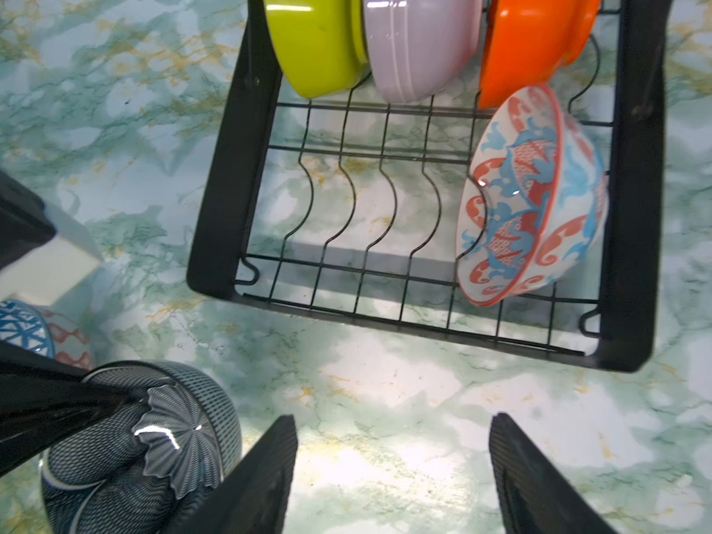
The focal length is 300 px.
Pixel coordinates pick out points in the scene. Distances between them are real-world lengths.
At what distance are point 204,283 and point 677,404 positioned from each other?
0.36 metres

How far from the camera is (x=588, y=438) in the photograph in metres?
0.21

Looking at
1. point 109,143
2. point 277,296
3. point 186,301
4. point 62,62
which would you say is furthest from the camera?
point 62,62

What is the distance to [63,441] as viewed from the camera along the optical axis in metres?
0.20

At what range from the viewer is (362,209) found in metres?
0.27

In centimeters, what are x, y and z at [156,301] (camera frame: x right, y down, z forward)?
(-18.7, 3.1, 30.4)

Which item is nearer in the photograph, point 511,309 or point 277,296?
point 511,309

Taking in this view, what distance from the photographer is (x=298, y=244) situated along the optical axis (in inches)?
10.92

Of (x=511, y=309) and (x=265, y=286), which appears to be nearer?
(x=511, y=309)

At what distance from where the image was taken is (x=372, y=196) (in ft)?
0.87

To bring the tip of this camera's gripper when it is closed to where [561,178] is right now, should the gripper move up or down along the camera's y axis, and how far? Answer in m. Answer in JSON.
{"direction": "up", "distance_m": 0.084}

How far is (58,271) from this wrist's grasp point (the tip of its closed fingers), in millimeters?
145

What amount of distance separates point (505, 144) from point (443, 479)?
0.24 m

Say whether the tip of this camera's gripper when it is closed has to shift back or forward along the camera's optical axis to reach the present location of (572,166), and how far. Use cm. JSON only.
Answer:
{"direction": "forward", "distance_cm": 2.6}

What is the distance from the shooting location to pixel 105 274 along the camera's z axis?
32.0 cm

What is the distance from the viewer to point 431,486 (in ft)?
0.75

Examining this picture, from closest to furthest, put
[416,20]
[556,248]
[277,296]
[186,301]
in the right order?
1. [556,248]
2. [416,20]
3. [277,296]
4. [186,301]

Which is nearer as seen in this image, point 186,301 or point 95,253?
point 95,253

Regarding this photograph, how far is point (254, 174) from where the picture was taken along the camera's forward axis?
26.1cm

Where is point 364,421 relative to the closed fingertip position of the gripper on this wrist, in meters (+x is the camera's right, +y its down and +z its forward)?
(-0.001, 0.069, 0.151)

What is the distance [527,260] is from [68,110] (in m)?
0.48

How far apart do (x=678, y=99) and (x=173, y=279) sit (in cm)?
46.7

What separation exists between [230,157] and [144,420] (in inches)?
7.13

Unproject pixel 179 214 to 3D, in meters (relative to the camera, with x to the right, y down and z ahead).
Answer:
(-0.171, -0.048, 0.311)

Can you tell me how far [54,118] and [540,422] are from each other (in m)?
0.56

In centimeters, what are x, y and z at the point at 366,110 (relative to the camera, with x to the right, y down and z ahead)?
(1.1, -13.6, 27.5)

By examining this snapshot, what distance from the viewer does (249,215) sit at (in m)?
0.26
